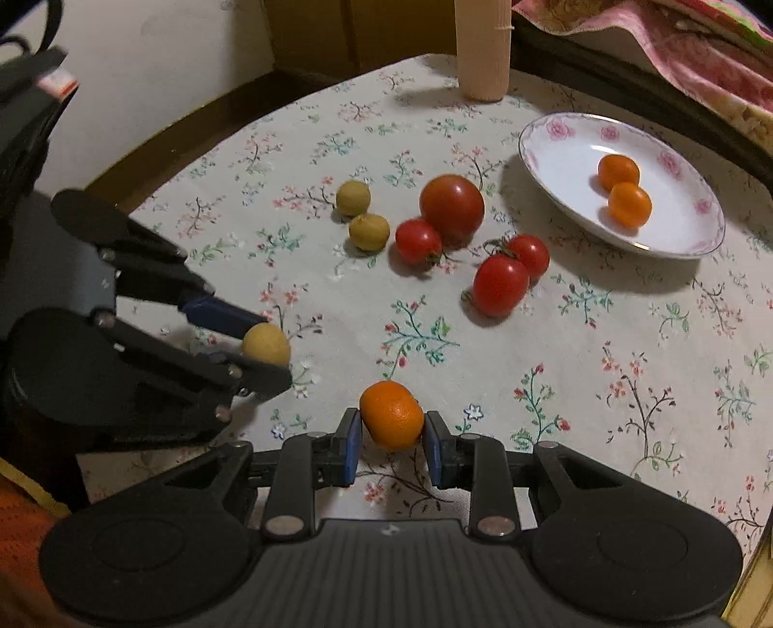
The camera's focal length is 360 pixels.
Suppose I mirror this picture across its horizontal axis. Would the plate at (x=546, y=160) then appear on the left or right?
(A) left
(B) right
Answer: B
Does the part of the plate at (x=546, y=160) lie within pixel columns 0 to width / 2?
(A) no
(B) yes
Answer: A
